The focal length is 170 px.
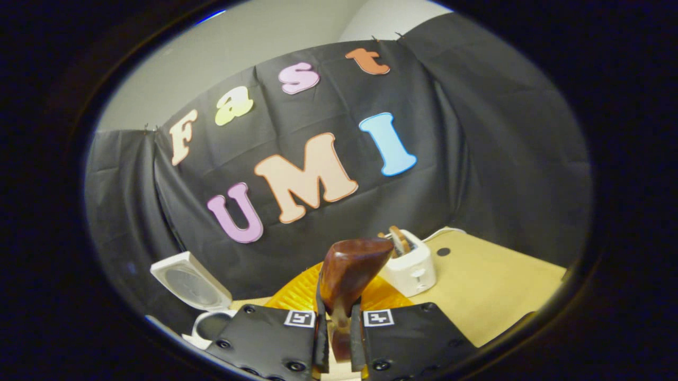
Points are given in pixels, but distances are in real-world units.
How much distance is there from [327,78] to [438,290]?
112.1 cm

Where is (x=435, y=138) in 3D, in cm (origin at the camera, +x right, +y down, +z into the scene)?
(45.8, -30.1, 68.6)

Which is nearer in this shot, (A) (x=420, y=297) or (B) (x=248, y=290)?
(A) (x=420, y=297)

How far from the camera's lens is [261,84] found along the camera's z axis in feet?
2.104

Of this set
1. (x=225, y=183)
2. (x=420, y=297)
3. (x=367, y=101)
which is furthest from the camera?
(x=367, y=101)

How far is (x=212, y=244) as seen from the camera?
0.602m

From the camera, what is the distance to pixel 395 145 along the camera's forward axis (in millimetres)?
704

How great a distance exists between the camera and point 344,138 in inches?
27.60

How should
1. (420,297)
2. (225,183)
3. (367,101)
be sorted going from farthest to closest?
(367,101), (225,183), (420,297)

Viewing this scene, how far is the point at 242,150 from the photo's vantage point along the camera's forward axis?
2.110 ft

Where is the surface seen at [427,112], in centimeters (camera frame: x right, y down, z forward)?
(44.1, -46.8, 68.3)

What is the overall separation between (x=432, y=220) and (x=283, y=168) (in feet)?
2.355

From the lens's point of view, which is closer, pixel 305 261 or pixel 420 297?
pixel 420 297

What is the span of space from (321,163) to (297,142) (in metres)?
0.146

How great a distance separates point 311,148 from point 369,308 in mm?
685

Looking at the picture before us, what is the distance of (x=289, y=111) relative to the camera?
2.190ft

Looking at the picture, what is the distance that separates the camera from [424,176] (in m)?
0.694

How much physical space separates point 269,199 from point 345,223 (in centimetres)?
33.8

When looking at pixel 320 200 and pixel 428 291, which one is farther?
pixel 320 200

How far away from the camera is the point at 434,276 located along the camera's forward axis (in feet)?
1.171

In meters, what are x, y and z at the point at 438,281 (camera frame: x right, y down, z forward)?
(0.307, 0.311, 0.401)

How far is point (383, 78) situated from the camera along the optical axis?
0.697m

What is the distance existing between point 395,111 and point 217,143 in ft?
2.853
